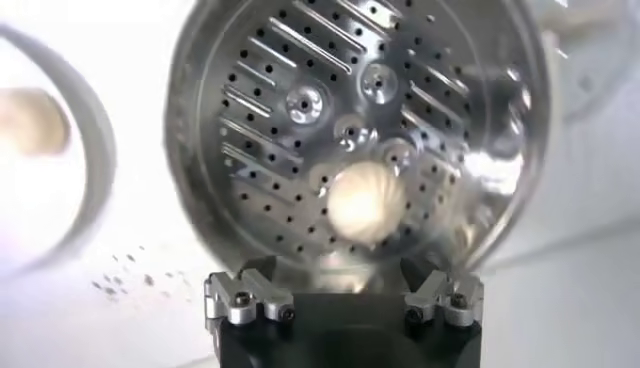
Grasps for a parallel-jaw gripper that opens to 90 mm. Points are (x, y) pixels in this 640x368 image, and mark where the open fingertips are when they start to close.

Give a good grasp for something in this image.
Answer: [[328, 232], [399, 169]]

